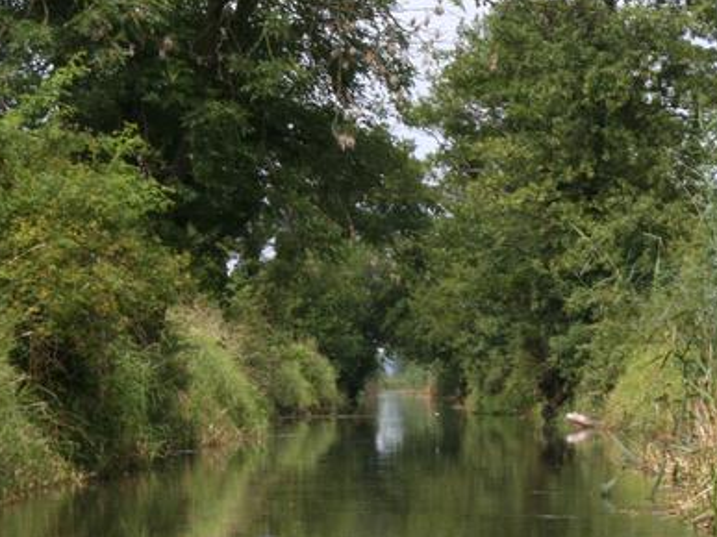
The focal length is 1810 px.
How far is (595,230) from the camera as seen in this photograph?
39.1 metres

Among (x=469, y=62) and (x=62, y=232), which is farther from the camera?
(x=469, y=62)

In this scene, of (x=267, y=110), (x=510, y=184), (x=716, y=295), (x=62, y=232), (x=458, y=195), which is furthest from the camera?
(x=458, y=195)

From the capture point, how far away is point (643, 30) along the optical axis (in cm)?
4169

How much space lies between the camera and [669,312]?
1505cm

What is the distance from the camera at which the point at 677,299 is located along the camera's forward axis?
1624cm

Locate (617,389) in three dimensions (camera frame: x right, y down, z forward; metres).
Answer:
(4.64, 2.17, 32.11)

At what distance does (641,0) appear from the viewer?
44093 mm

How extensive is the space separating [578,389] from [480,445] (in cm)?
1256

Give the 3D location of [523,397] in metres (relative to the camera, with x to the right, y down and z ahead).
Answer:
(4.75, 3.71, 51.92)

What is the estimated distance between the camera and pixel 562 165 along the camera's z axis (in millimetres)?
42964

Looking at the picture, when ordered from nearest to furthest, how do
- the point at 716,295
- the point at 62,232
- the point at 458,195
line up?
the point at 716,295, the point at 62,232, the point at 458,195

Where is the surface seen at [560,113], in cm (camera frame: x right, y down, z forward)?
(477, -367, 4275)

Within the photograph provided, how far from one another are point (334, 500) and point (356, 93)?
11006mm

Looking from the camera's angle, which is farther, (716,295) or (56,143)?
(56,143)

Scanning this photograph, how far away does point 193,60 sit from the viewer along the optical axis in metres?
26.4

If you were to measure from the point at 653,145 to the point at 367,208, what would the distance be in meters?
13.1

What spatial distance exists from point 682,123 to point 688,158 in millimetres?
1889

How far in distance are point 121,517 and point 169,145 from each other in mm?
13183

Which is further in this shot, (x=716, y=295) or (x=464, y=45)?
(x=464, y=45)

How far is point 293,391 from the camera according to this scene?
4762cm

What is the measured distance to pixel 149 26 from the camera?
24.7m

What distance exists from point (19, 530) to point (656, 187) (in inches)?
1170
